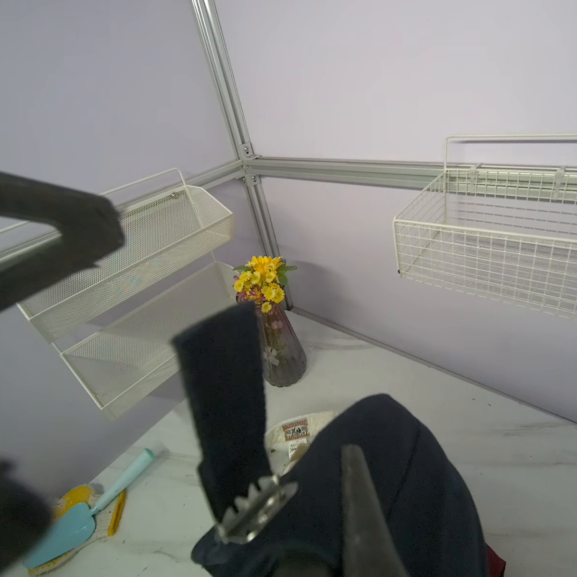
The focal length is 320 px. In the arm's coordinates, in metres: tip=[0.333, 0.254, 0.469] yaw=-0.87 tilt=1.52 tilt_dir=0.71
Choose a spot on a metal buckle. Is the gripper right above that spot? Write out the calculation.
Metal buckle: at (258, 505)
Spot straight below the gripper: below the picture
Offset right in the picture ≈ -0.016 m
Offset up in the picture ≈ -0.016 m (measured in the arm's xy plane; from this camera angle, the point appears above the landing spot)
Picture right, in the arm's axes = (cos(yaw), sin(yaw)) = (cos(-0.87), sin(-0.87)) = (0.645, -0.764)
Picture up, in the arm's axes = (-sin(yaw), cos(yaw)) = (0.764, 0.645)
Move = offset right × picture right + offset up × picture up = -0.016 × (0.645, -0.764) + (-0.016) × (0.764, 0.645) = (-0.023, 0.002) m
Goal = tip + move = (0.333, 0.254) + (-0.023, 0.002) = (0.310, 0.256) m
Distance to move = √((-0.023)² + 0.002²) = 0.023 m
Lined up (within 0.02 m)? 0.023 ≥ 0.02, so no
